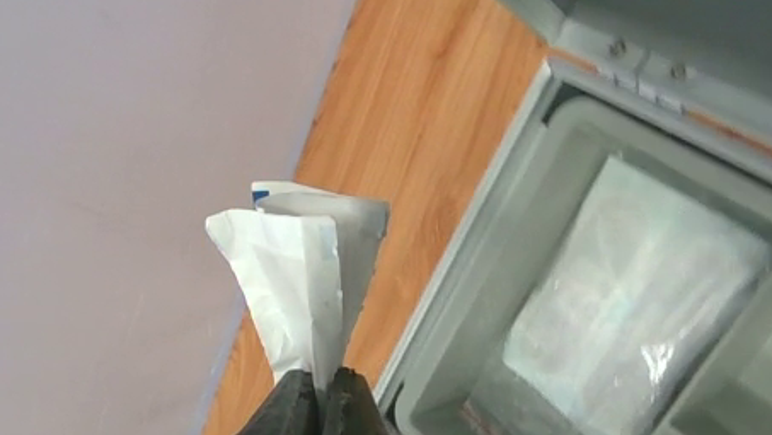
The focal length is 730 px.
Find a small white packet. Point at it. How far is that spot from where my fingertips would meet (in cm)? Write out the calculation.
Where the fingertips would meet: at (314, 390), depth ≈ 14.9 cm
Small white packet: at (299, 246), depth ≈ 13.7 cm
Forward = object depth − fingertip depth = 13.7 − 14.9 = -1.2 cm
Right of the fingertips ≈ -0.2 cm
Down from the fingertips ≈ -2.8 cm
Straight-line distance = √(forward² + right² + down²) = √((-1.2)² + (-0.2)² + (-2.8)²) = 3.1 cm
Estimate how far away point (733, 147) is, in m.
0.198
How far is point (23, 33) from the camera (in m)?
0.366
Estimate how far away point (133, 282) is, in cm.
48.7
